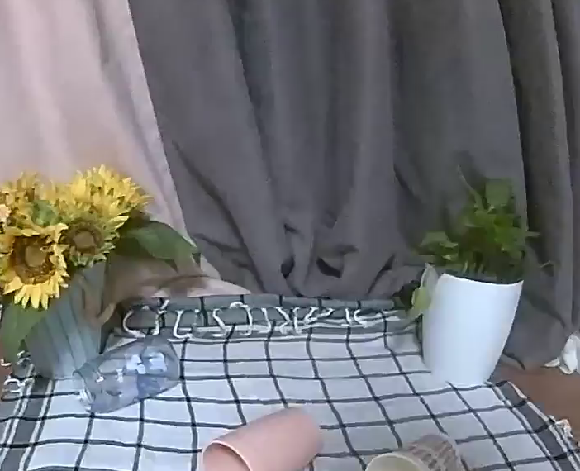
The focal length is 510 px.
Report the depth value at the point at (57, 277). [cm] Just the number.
50
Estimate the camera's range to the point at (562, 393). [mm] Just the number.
657
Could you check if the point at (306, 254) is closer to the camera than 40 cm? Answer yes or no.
no
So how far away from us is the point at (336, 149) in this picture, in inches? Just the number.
29
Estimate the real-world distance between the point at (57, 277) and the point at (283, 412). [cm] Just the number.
28
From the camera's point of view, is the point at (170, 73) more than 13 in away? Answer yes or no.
yes
